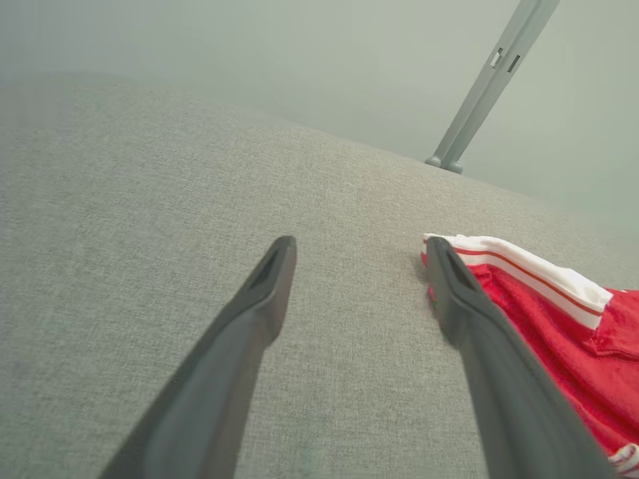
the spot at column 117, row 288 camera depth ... 0.20 m.
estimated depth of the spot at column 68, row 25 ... 0.61 m.
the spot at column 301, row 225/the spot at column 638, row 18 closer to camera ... The spot at column 301, row 225.
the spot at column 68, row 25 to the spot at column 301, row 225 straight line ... 0.68 m.
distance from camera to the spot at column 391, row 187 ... 0.35 m.
